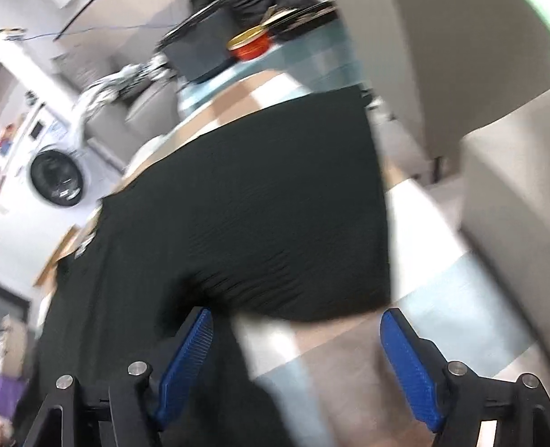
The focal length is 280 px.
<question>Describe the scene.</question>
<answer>A gripper with two fingers is held over a piece of clothing spread on a patterned surface in a room. A front-loading machine with a round door stands in the left background, and assorted items sit on another covered surface at the top. Large upholstered-looking furniture is on the right.</answer>
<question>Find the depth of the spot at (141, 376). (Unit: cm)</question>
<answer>Approx. 7 cm.</answer>
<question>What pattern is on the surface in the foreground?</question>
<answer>Large checks or color blocks</answer>
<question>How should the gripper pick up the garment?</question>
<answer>Pinch a fold or edge of the fabric gently between the fingers and lift slowly so it doesn't snag or stretch.</answer>
